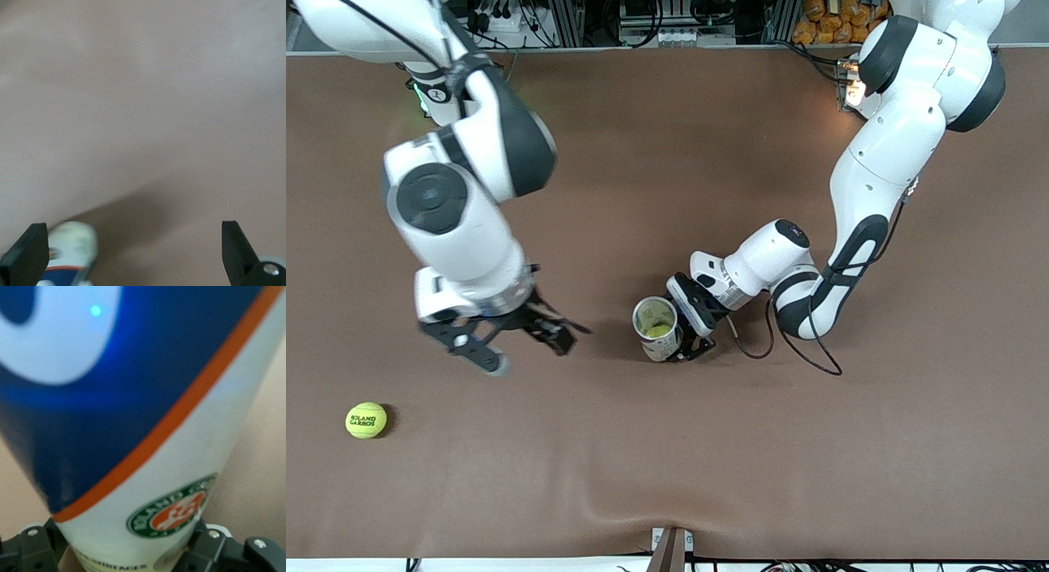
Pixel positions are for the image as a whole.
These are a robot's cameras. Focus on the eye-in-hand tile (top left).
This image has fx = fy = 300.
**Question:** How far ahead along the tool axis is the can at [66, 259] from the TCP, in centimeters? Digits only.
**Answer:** 16.6

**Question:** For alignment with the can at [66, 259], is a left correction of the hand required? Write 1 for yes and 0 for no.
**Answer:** 1

